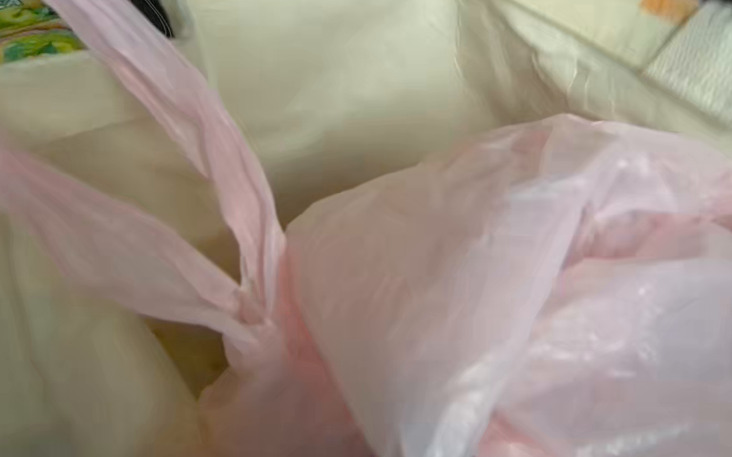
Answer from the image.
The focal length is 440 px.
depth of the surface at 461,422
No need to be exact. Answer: 0.08 m
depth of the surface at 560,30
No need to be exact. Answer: 0.17 m
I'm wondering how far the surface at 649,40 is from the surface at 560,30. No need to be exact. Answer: 0.04 m
